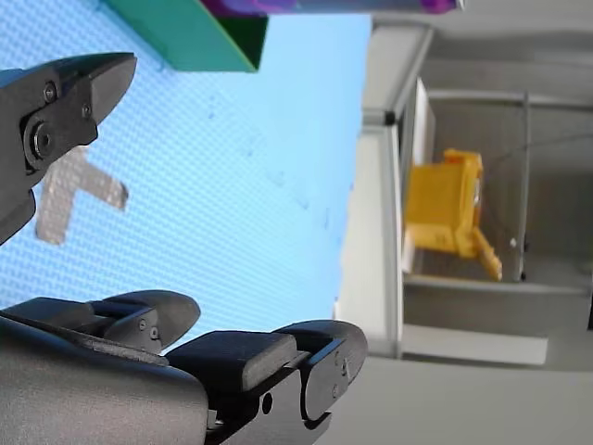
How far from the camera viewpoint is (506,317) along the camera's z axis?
206.4 centimetres

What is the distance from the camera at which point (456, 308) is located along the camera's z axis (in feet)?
7.063

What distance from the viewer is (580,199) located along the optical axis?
2066 mm

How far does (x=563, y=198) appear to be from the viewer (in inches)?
82.35

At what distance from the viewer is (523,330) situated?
202.2 cm
